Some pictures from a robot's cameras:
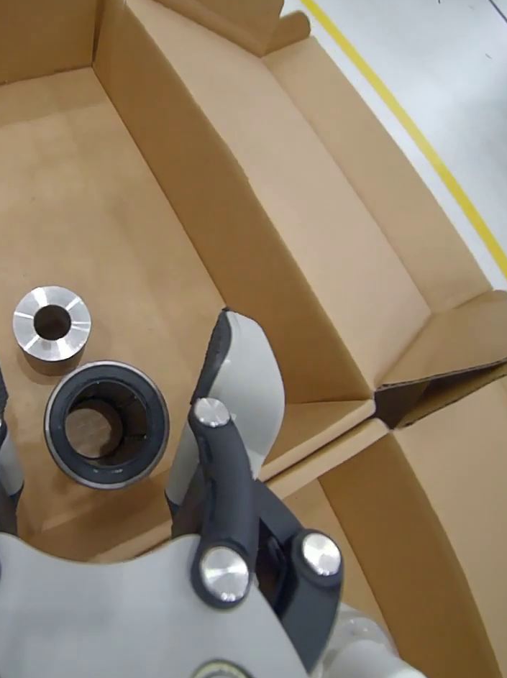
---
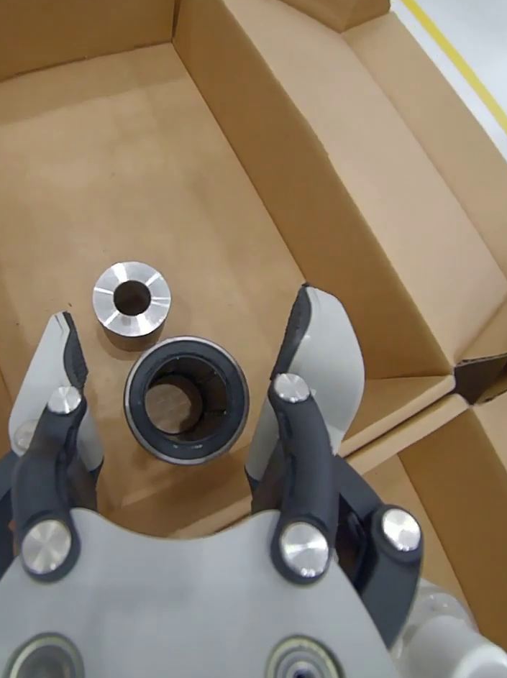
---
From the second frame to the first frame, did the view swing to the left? no
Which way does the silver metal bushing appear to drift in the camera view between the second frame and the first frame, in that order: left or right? left
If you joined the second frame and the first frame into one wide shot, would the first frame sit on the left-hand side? no
